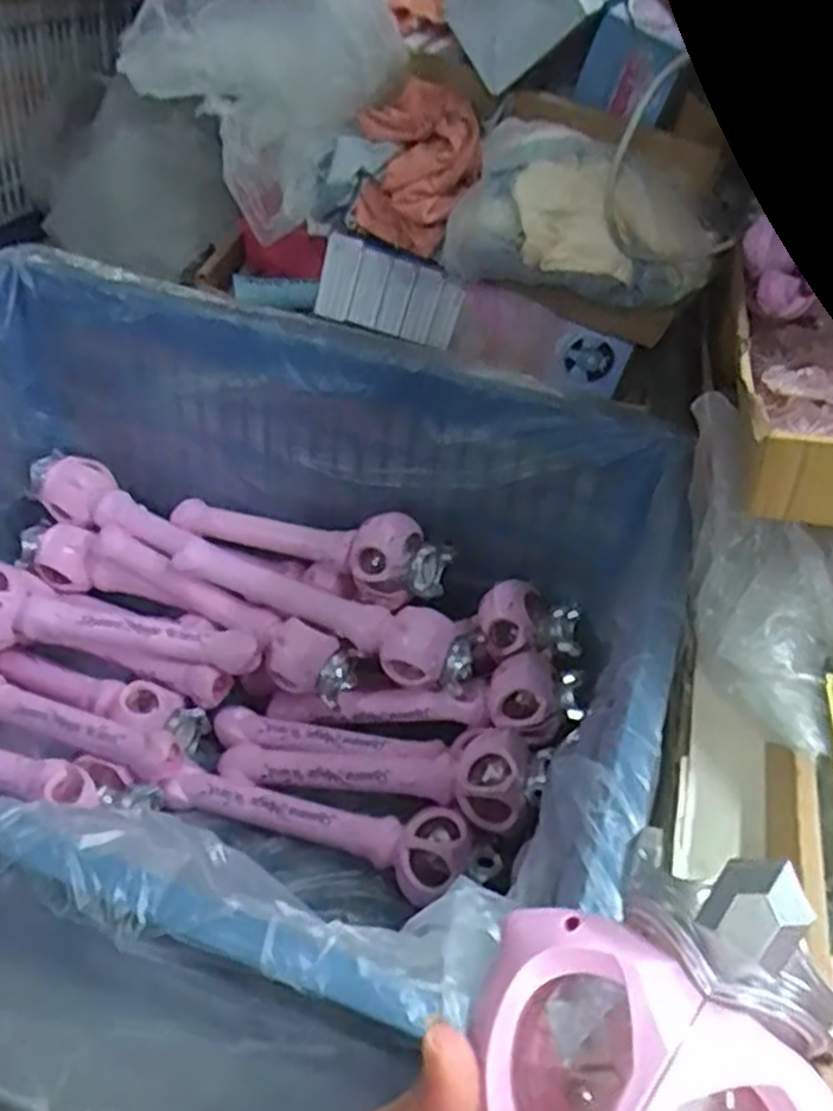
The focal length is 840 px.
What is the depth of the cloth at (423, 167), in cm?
81.3
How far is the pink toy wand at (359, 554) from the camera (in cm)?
98.8
